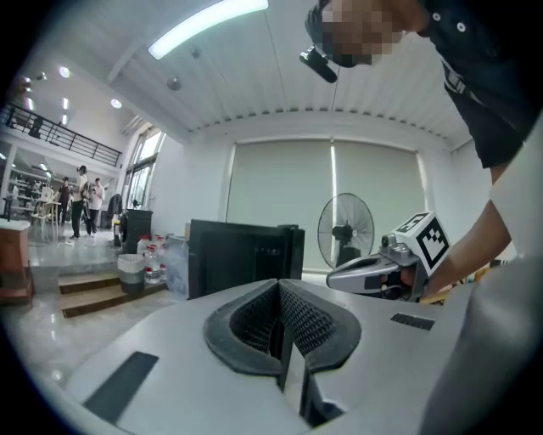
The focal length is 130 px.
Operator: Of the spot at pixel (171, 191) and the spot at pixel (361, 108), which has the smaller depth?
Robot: That's the spot at pixel (361, 108).
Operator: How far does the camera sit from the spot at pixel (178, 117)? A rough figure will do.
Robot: Close to 1.7 meters.
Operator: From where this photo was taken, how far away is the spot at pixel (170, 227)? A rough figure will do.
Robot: It's roughly 2.2 meters from the lens.
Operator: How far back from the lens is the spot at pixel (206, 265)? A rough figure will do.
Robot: Estimated at 0.4 meters.
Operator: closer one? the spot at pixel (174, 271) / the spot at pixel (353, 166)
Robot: The spot at pixel (174, 271), it seems.
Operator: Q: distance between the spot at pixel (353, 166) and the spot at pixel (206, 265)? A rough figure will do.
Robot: ~2.3 meters
